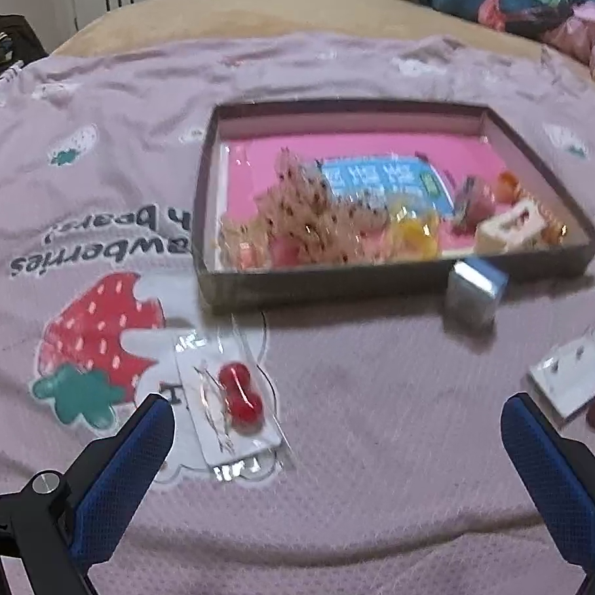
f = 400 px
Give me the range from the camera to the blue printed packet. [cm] About 34.3 cm.
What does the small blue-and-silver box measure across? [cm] About 3.4 cm.
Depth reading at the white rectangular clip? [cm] About 28.9 cm.
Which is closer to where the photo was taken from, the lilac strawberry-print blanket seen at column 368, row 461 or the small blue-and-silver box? The lilac strawberry-print blanket.
